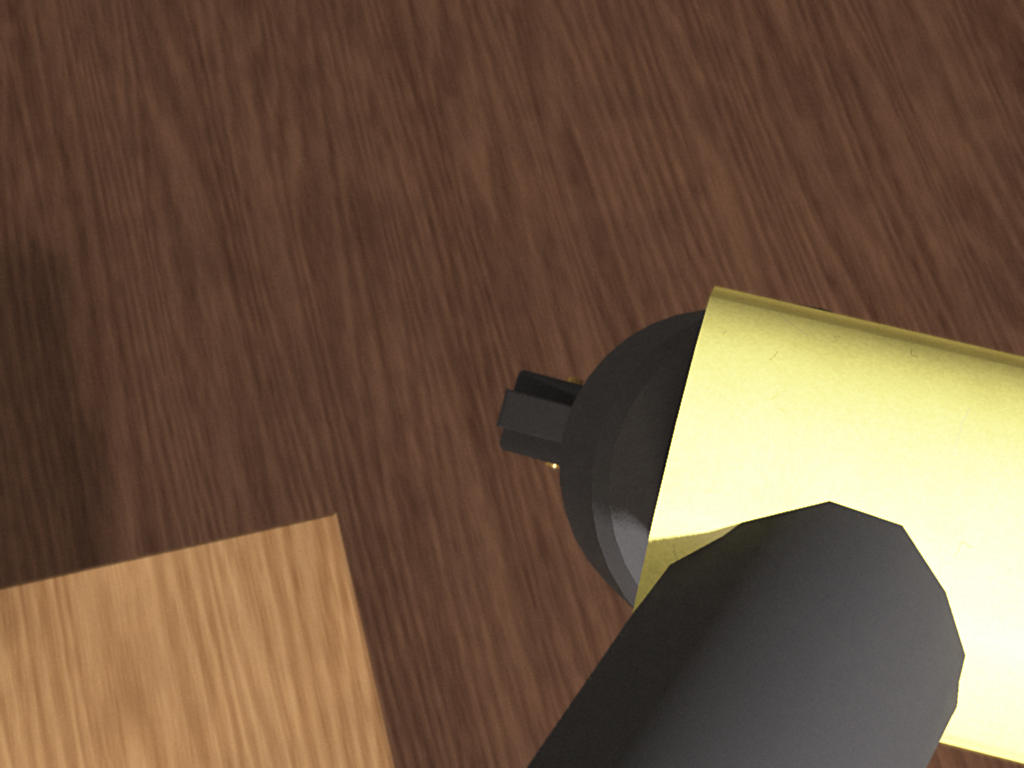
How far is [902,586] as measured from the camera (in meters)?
0.263

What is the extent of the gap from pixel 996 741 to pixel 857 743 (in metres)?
0.042

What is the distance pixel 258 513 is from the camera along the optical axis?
1866 mm

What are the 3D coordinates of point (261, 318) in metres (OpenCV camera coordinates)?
(-0.253, -0.066, 1.969)

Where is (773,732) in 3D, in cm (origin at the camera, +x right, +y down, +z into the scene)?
(3.3, 4.3, 24.3)

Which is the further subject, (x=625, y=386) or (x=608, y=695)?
(x=625, y=386)

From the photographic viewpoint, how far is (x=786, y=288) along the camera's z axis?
1.991 m

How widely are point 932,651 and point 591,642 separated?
5.108 feet

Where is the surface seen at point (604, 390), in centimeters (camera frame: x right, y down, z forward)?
(1.8, 0.1, 38.9)

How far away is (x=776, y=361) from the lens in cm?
27.7

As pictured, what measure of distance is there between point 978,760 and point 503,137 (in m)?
0.805

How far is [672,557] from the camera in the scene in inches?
10.77

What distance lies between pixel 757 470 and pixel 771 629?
2.6 centimetres

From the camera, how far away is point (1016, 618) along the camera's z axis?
0.875ft

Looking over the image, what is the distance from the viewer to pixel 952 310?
1.980 metres

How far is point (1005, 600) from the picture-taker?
26.6cm

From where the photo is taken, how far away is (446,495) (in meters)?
1.877

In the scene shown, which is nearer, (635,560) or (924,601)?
(924,601)

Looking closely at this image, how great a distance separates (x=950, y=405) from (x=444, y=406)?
165.4cm

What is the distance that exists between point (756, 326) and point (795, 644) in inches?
2.07
